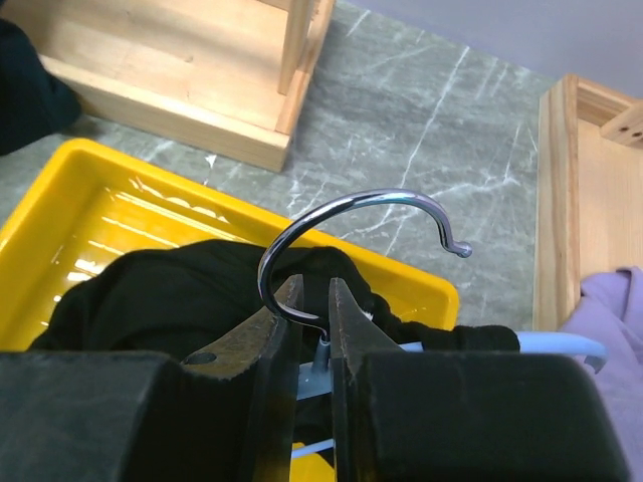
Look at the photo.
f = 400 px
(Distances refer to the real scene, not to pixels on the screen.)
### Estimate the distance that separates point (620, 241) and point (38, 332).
64.6 centimeters

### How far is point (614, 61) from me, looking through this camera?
53.3 centimeters

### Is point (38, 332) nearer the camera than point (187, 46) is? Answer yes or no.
Yes

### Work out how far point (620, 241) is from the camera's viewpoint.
49.9 centimeters

